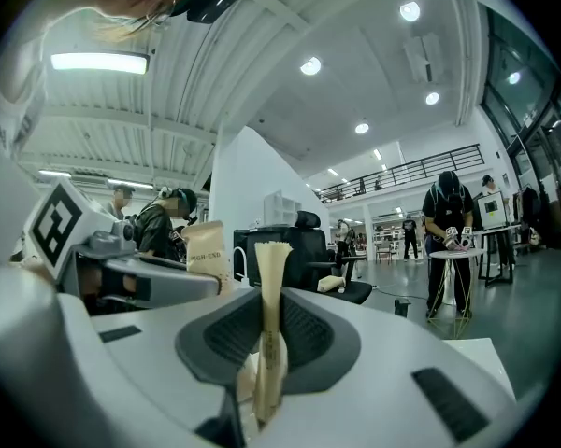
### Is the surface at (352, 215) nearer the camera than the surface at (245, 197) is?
no

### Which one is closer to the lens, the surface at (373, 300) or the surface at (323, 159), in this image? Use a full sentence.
Of the surface at (323, 159) and the surface at (373, 300), the one nearer the lens is the surface at (373, 300).

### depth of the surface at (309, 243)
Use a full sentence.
From the viewpoint of this photo, the surface at (309, 243) is 4.6 ft away.

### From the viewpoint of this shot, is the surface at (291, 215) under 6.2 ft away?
no

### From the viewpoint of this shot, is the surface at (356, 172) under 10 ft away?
no

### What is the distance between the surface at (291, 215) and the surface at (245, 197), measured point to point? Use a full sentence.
The distance from the surface at (291, 215) to the surface at (245, 197) is 3.2 ft.

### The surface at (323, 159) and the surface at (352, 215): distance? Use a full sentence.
The surface at (352, 215) lies at a distance from the surface at (323, 159) of about 9.5 ft.

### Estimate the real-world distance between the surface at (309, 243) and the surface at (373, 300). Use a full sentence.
As the crow flies, the surface at (309, 243) to the surface at (373, 300) is 4.5 ft.

